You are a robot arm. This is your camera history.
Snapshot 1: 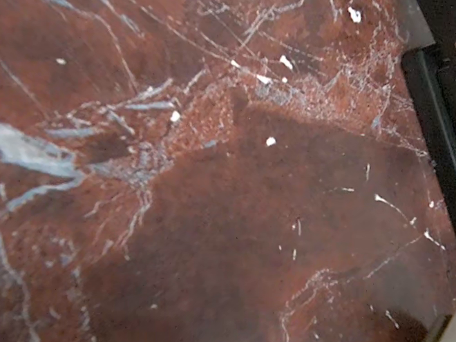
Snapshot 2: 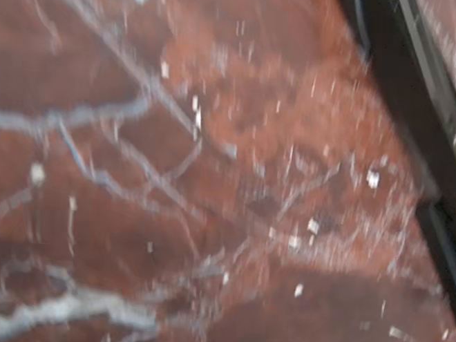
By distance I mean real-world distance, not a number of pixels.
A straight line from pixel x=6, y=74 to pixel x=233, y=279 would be 9.6 centimeters long.
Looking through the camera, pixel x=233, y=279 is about 16.4 centimeters away.
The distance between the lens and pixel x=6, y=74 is 15.3 centimeters.
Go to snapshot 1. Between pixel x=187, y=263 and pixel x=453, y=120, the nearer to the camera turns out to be pixel x=187, y=263.
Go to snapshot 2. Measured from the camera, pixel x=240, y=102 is 18.8 centimeters away.
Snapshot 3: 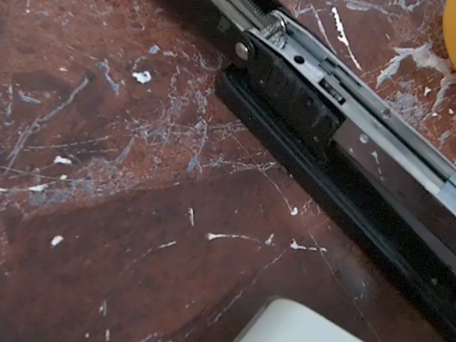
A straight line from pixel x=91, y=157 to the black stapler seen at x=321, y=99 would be 7.9 centimeters long.
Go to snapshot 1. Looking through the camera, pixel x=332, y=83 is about 15.6 centimeters away.
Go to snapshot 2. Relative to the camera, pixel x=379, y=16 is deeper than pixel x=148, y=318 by 6.8 centimeters.
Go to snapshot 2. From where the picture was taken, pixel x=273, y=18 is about 20.9 centimeters away.
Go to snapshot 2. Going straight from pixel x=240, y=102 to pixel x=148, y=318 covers 8.5 centimeters.
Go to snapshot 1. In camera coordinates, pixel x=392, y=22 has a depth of 18.2 centimeters.
